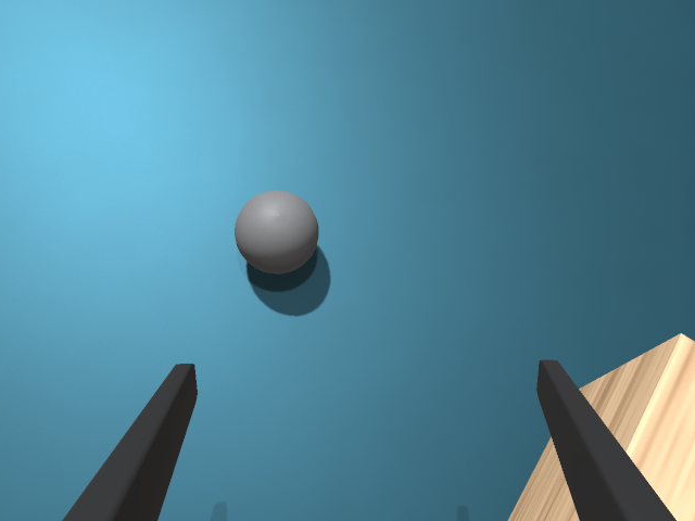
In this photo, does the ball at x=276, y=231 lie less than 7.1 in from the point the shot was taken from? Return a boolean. false
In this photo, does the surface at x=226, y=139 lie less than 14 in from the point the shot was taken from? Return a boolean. true
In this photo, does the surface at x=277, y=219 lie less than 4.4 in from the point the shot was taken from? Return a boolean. false
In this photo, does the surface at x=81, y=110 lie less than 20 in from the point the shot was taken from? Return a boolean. true
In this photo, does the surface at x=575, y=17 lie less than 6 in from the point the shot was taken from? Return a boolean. false
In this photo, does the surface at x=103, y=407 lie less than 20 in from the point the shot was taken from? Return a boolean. true
